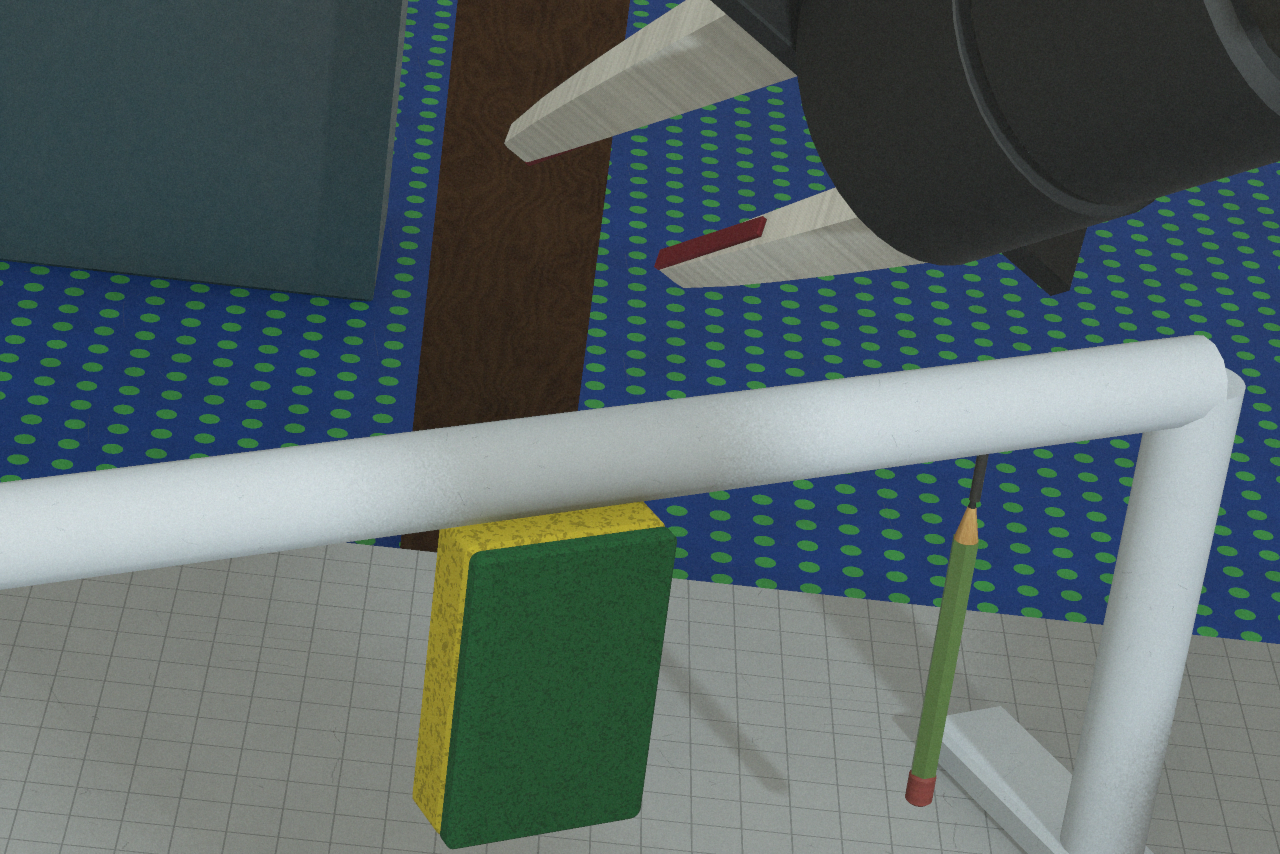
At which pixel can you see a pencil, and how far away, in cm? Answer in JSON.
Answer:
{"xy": [943, 660], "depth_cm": 104.7}

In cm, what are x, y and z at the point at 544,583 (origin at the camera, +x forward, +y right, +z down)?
(94.0, -2.4, 4.0)

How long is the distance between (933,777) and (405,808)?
6.34 inches

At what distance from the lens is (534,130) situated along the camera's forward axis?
761 mm

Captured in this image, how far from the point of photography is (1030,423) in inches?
39.61

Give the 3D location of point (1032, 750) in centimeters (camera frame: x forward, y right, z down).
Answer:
(116.1, 12.3, 10.1)

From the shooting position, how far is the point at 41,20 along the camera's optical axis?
3436mm

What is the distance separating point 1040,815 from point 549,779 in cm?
21.5

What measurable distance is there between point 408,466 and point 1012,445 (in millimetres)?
182

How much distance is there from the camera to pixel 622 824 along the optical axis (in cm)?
111.7

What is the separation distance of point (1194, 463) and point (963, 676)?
197 millimetres

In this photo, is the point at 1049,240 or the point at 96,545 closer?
the point at 1049,240

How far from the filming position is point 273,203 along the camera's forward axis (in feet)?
11.54

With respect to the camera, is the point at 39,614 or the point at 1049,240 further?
the point at 39,614

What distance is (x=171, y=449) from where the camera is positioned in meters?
3.25

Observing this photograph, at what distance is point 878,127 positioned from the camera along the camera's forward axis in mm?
683

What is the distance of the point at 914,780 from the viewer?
3.495 feet

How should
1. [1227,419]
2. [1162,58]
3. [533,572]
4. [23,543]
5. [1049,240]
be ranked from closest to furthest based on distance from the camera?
[1162,58] → [1049,240] → [23,543] → [533,572] → [1227,419]
